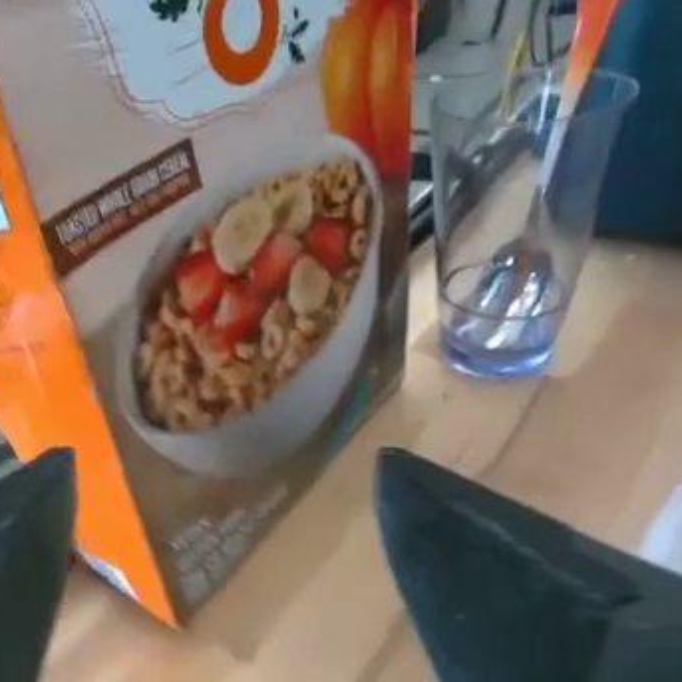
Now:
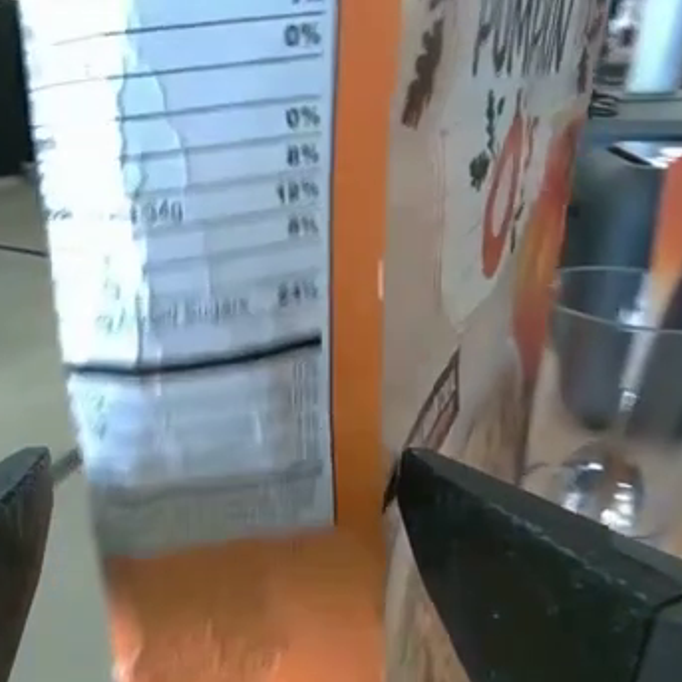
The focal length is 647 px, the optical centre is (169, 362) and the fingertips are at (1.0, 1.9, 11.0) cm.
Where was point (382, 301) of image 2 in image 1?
out of view
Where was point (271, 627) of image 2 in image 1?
[2, 292]
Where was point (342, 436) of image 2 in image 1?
out of view
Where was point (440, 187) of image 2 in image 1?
[96, 25]
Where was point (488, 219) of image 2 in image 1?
[214, 40]
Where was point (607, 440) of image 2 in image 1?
[525, 235]
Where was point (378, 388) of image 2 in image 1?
[8, 148]
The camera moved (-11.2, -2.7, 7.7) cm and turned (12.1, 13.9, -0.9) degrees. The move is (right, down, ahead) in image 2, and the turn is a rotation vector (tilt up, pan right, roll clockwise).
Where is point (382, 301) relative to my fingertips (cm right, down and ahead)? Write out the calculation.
Same point in image 1: out of view, so can't triangulate
Estimated depth ≈ 9.0 cm
Right of the camera = (x - centre x) · depth / focal length = (382 - 169) · 9.0 / 647 = 3.0 cm
Down from the camera = (y - centre y) · depth / focal length = (301 - 362) · 9.0 / 647 = -0.8 cm
Offset = (right, down, depth) - fingertips = (3.0, -0.8, 9.0) - (1.0, 1.9, 11.0) = (2.0, -2.7, -2.0) cm
Between the fingers? no
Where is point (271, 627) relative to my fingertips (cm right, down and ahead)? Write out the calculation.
Same point in image 1: (2, 292)
Lens distortion: small
With the camera's turn undone = (2, 292) rotated by (-12.1, -13.9, 0.9) degrees = (-180, 426)
Parallax in x = -180 - 271 = -451 px
Pixels from centre = -180 - 169 = -349 px
Depth = (focal length · move right - pixels from centre · move ahead) / parallax = (647 · (-11.2) - (-349) · 7.7) / (-451) = (-7246.4 - (-2687.3)) / (-451) = -4559.1 / (-451) = 10.1 cm
Right of the camera = (x - centre x) · depth / focal length = (271 - 169) · 10.1 / 647 = 1.6 cm
Down from the camera = (y - centre y) · depth / focal length = (627 - 362) · 10.1 / 647 = 4.1 cm
Offset = (right, down, depth) - fingertips = (1.6, 4.1, 10.1) - (1.0, 1.9, 11.0) = (0.6, 2.2, -0.9) cm
Between the fingers? no
